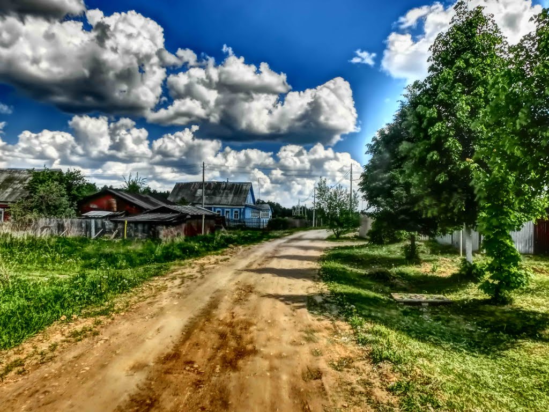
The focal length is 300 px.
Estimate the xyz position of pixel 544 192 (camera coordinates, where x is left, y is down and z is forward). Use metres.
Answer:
(-7.30, -0.37, 8.10)

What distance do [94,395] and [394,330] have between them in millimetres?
5716

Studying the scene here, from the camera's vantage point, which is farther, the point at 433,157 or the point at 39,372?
the point at 433,157

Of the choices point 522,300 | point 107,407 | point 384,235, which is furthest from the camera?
point 384,235

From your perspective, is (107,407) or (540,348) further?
(540,348)

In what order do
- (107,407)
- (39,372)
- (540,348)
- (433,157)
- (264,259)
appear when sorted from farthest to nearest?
(264,259)
(433,157)
(540,348)
(39,372)
(107,407)

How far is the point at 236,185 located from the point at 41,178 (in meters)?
29.1

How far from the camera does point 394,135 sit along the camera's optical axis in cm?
1575

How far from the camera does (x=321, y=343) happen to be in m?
5.93

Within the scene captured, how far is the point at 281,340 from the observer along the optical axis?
6.02 meters

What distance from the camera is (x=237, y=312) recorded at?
7664 mm

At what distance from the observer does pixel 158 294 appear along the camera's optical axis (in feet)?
30.0

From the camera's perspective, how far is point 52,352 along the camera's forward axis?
5.57m

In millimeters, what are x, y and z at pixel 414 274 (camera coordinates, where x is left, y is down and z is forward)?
(-5948, 2900, 12711)

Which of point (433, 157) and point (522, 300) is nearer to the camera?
point (522, 300)

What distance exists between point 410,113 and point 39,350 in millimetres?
13439

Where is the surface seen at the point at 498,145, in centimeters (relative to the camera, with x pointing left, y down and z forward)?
(-496, -134, 662)

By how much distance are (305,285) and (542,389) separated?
677cm

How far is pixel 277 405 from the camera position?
13.3ft

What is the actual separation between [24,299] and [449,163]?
1384 cm

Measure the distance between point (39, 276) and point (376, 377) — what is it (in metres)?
10.3

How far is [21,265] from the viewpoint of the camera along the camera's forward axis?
423 inches

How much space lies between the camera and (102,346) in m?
5.79
